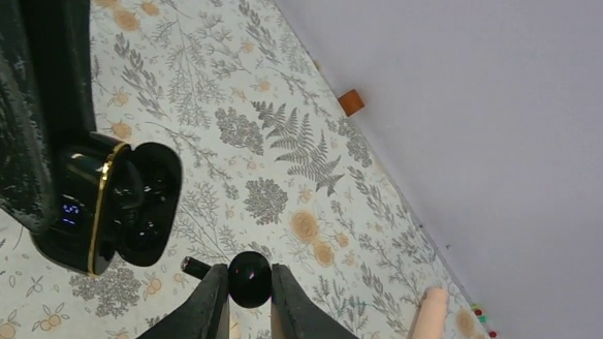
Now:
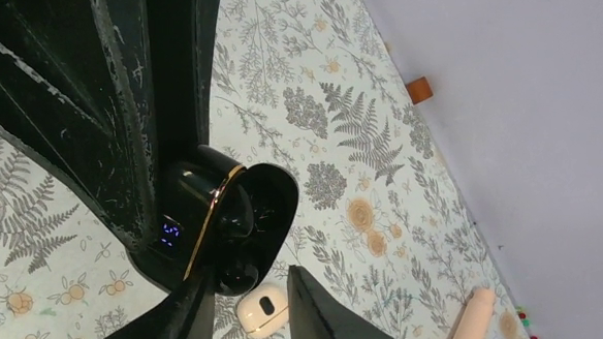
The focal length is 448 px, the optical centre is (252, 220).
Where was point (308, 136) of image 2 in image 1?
[244, 154]
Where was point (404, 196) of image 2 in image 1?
[347, 205]
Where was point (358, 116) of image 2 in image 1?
[293, 131]
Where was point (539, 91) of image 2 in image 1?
[459, 92]
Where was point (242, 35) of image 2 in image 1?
[168, 61]
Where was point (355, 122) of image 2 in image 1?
[291, 137]
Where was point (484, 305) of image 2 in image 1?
[438, 304]
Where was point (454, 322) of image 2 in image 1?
[411, 325]
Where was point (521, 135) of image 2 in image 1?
[450, 136]
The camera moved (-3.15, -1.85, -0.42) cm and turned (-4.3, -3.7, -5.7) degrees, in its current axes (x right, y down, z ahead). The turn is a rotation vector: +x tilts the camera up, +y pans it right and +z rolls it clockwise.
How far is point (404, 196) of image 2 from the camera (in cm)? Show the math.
In image 1: (347, 205)
Lens distortion: small
With the camera's turn undone = (347, 205) rotated by (4.3, 3.7, 5.7) degrees = (381, 182)
Disparity in x = 381 - 404 = -23 px
Pixels from centre = 381 - 252 = 129 px
Depth = (focal length * move right - pixels from centre * move ahead) / disparity = (448 * (-3.15) - 129 * (-0.42)) / (-23) = (-1411.2 - (-54.18)) / (-23) = -1357.02 / (-23) = 59.0 cm
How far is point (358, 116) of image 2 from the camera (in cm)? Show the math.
In image 1: (293, 131)
Lens distortion: small
With the camera's turn undone = (293, 131) rotated by (4.3, 3.7, 5.7) degrees = (334, 101)
Disparity in x = 334 - 358 = -24 px
Pixels from centre = 334 - 252 = 82 px
Depth = (focal length * move right - pixels from centre * move ahead) / disparity = (448 * (-3.15) - 82 * (-0.42)) / (-24) = (-1411.2 - (-34.44)) / (-24) = -1376.76 / (-24) = 57.4 cm
